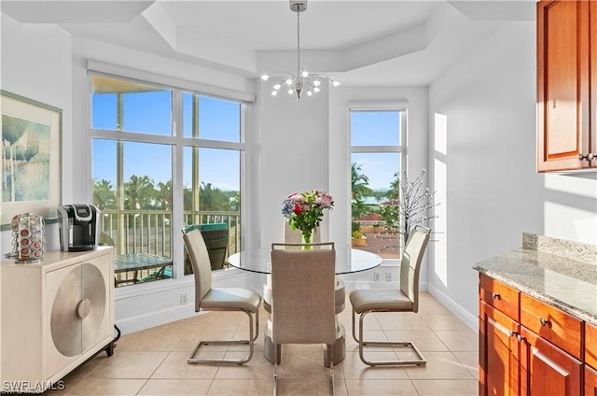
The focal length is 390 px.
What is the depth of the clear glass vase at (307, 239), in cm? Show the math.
Edges: (312, 229), (310, 249)
Real span ≈ 16.0 cm
Span in the image = √((312 − 310)² + (249 − 229)²) = 20 px
Depth = focal length × real span ÷ span in the image = 390 × 16.0 ÷ 20 = 312.0 cm
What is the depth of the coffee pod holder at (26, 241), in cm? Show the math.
Edges: (28, 212), (28, 262)
Real span ≈ 31.8 cm
Span in the image = 262 − 212 = 50 px
Depth = focal length × real span ÷ span in the image = 390 × 31.8 ÷ 50 = 248.0 cm
